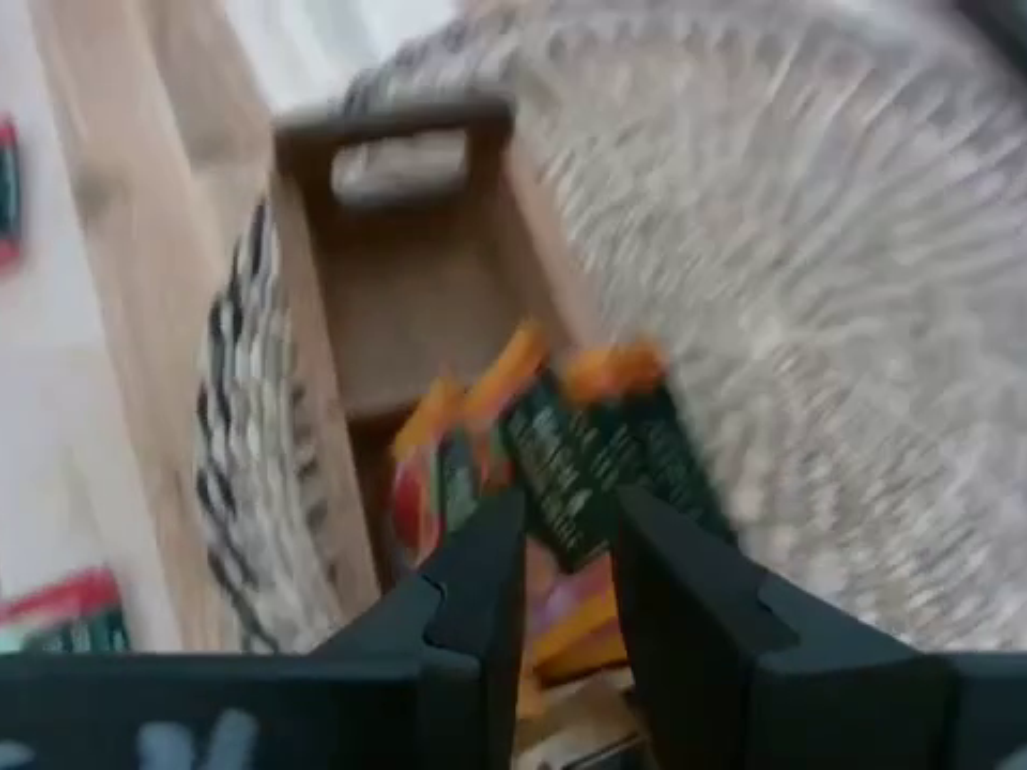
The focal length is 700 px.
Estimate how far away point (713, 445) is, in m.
0.225
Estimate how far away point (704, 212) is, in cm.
26.6
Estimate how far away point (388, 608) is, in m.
0.067
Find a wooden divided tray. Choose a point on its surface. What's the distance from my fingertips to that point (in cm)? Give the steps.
Where the fingertips would meet: pixel (568, 508), depth ≈ 10.9 cm
Wooden divided tray: pixel (428, 259), depth ≈ 23.7 cm
Forward = object depth - fingertip depth = 23.7 - 10.9 = 12.8 cm
Right of the fingertips ≈ -3.5 cm
Down from the fingertips ≈ -6.3 cm
Total distance = √(forward² + right² + down²) = √(12.8² + (-3.5)² + (-6.3)²) = 14.7 cm
